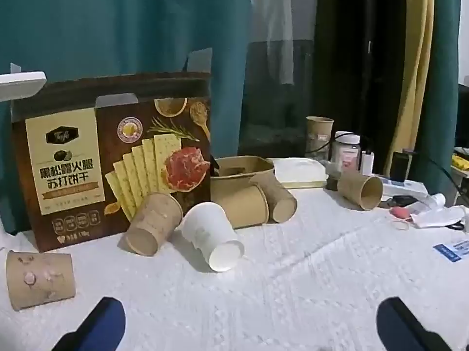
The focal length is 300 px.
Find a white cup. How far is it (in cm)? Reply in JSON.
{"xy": [208, 229], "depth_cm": 39.9}
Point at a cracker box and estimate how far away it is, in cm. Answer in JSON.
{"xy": [97, 145], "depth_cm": 40.2}
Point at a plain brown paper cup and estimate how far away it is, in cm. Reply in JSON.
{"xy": [156, 217], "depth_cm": 42.4}
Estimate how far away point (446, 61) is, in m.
0.857
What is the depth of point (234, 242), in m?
0.392
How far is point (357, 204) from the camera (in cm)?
61.8
